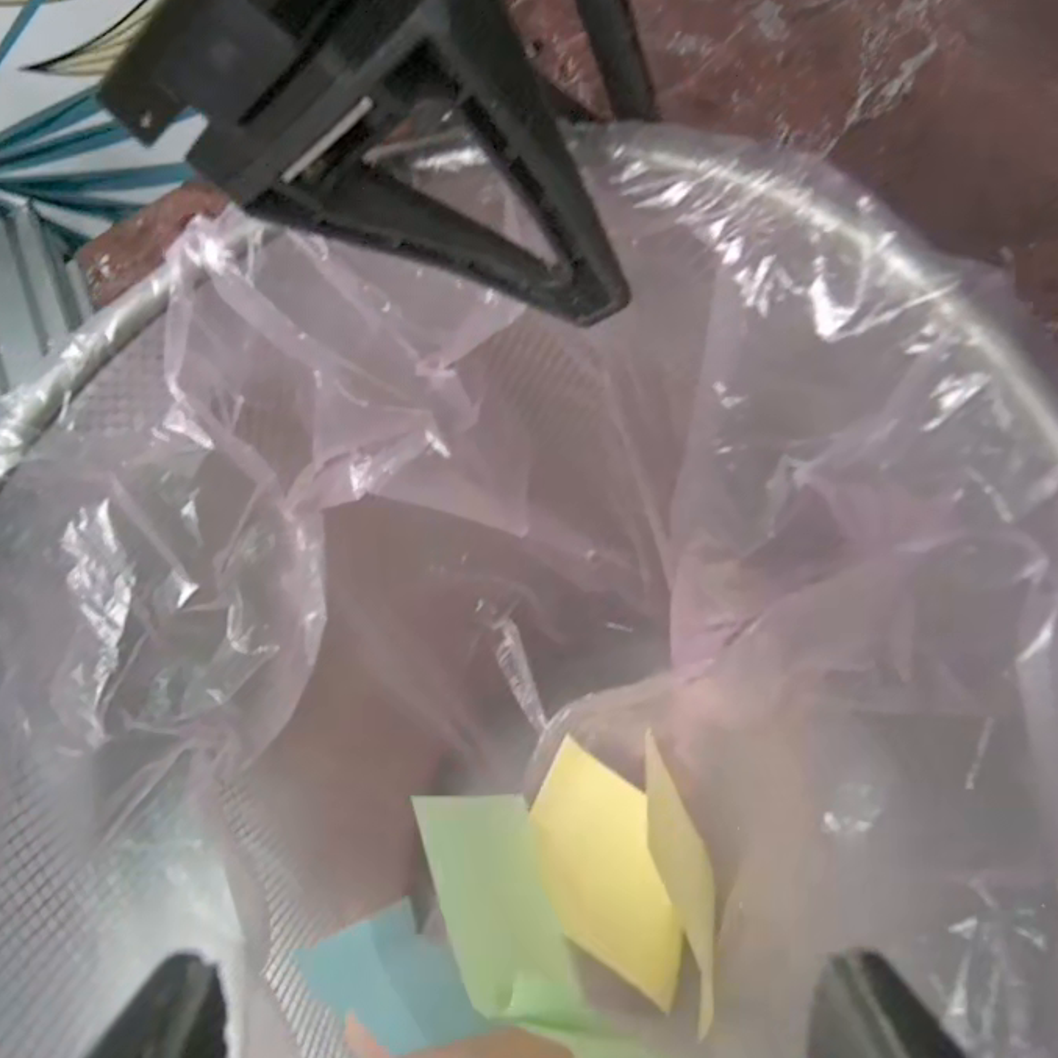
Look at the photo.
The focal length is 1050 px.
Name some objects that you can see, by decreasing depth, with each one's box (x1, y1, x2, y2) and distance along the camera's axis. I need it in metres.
yellow sticky note: [644, 733, 716, 1039]; 0.327 m
yellow sticky note: [530, 739, 684, 1010]; 0.325 m

